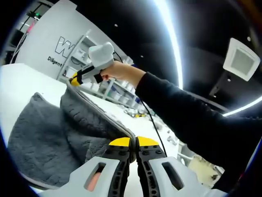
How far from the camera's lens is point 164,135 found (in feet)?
2.715

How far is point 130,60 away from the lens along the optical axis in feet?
9.609

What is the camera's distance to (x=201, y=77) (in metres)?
2.506

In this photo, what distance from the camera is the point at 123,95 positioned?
4211 mm

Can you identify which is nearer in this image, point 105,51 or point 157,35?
point 105,51

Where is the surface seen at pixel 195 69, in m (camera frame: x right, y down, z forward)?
(2.297, -1.017, 2.398)

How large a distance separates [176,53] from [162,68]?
164.4cm

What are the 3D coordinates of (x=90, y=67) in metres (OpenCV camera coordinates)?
(-0.133, -0.097, 0.245)

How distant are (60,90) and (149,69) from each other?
408.5cm

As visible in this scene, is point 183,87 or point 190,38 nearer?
point 190,38

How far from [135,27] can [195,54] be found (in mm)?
1933

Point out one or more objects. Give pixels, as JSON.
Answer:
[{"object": "grey towel", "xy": [45, 139]}]

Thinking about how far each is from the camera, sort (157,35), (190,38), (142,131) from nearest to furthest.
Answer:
(142,131)
(190,38)
(157,35)

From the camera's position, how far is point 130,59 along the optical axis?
115.18 inches

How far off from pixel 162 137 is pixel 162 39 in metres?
2.512

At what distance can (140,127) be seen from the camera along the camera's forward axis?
736mm

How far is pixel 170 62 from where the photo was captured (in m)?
2.895

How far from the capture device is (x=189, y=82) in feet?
11.328
